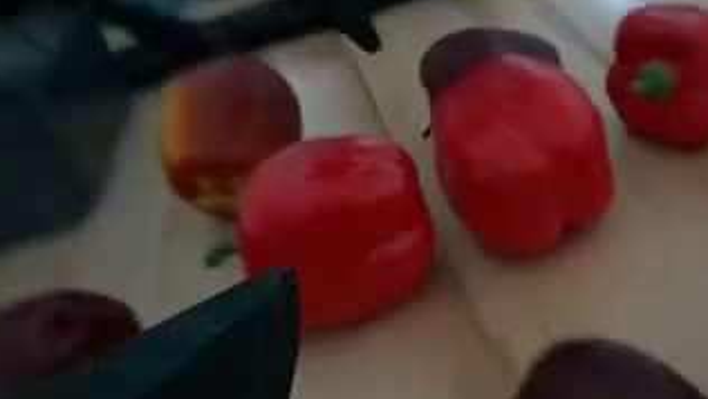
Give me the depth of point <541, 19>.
515 mm
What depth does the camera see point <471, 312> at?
301 mm
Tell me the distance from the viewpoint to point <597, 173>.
294 mm
